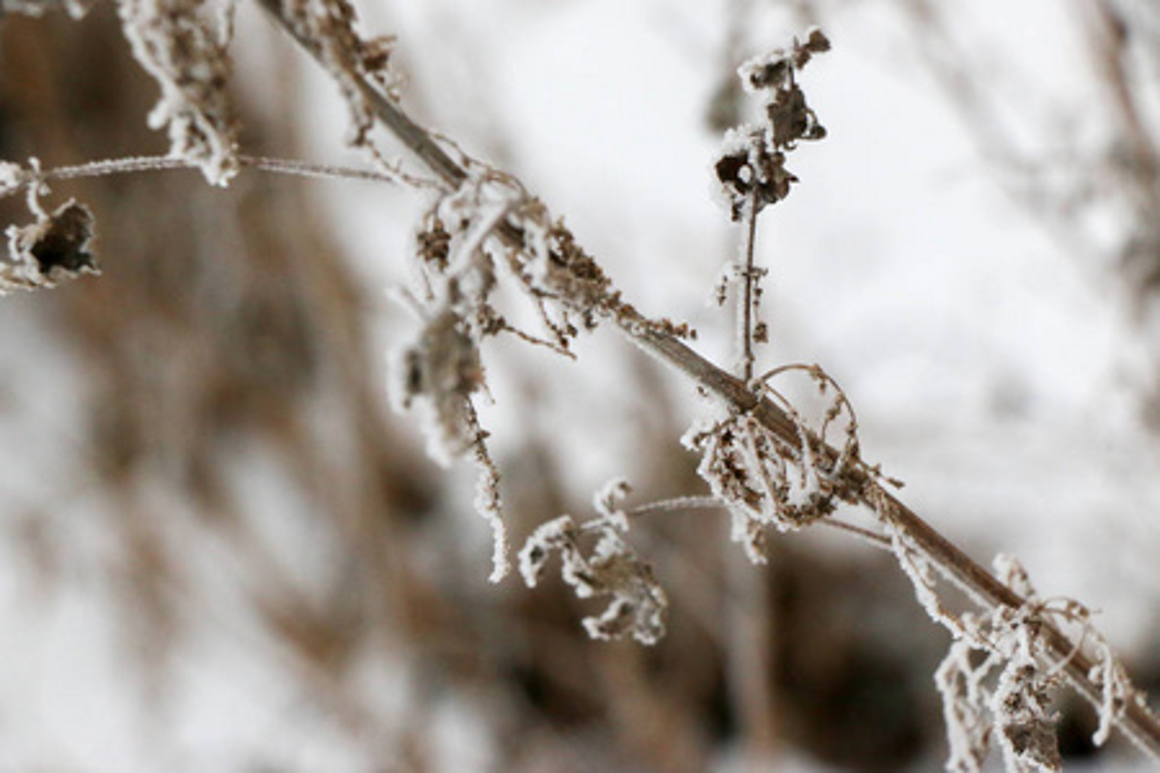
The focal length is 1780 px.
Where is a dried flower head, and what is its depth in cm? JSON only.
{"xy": [772, 135], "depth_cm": 24.4}
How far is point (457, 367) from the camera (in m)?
0.216
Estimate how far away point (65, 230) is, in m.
0.241
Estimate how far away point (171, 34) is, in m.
0.214
